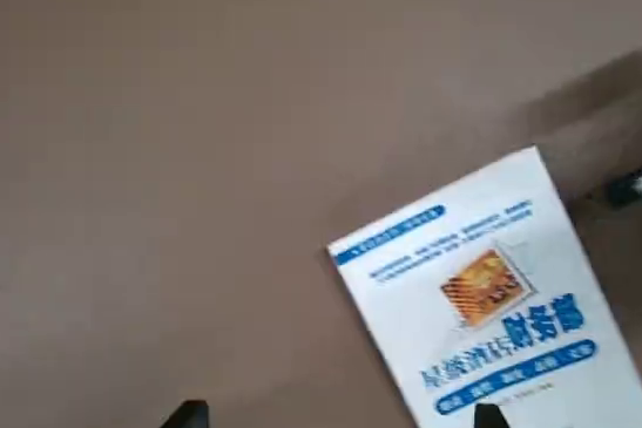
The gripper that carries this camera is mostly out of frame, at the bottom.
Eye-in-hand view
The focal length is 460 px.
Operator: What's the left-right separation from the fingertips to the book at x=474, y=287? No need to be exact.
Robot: For the book at x=474, y=287: 9 cm right.
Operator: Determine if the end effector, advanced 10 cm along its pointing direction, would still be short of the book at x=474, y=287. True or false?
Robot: True.
